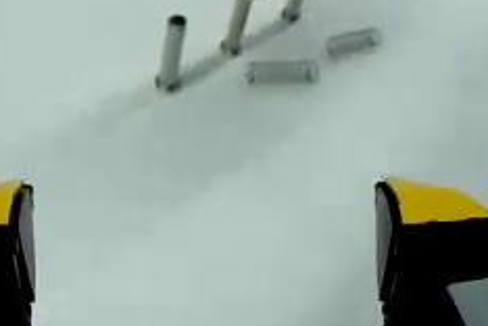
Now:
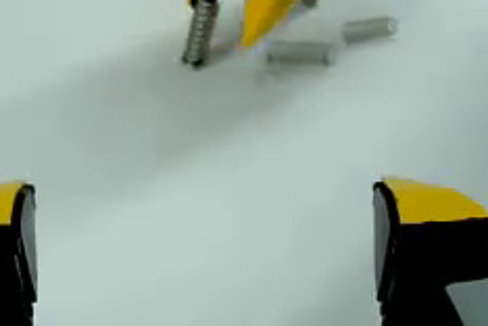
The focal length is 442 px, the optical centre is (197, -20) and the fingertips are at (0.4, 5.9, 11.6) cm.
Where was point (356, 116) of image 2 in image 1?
[343, 132]
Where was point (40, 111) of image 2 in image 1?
[28, 145]
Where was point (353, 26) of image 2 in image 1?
[337, 40]
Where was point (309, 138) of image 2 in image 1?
[296, 159]
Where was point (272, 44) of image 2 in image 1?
[251, 65]
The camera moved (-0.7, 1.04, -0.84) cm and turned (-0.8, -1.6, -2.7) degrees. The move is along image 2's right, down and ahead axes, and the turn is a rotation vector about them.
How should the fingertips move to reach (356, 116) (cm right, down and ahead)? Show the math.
In image 1: (343, 132)
Lens distortion: too large to triangulate
Depth by eye ≈ 28.4 cm
Right of the camera ≈ 11.1 cm
Down from the camera ≈ 9.5 cm
Offset = (right, down, depth) − fingertips = (11.1, 9.5, 28.4) − (0.4, 5.9, 11.6) = (10.7, 3.6, 16.8) cm
Would closing now pinch that exact spot? no
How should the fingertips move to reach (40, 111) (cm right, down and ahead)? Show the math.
In image 1: (28, 145)
Lens distortion: too large to triangulate
Depth by eye ≈ 24.4 cm
Right of the camera ≈ -9.3 cm
Down from the camera ≈ 7.8 cm
Offset = (right, down, depth) − fingertips = (-9.3, 7.8, 24.4) − (0.4, 5.9, 11.6) = (-9.7, 1.9, 12.8) cm
Would closing now pinch that exact spot? no
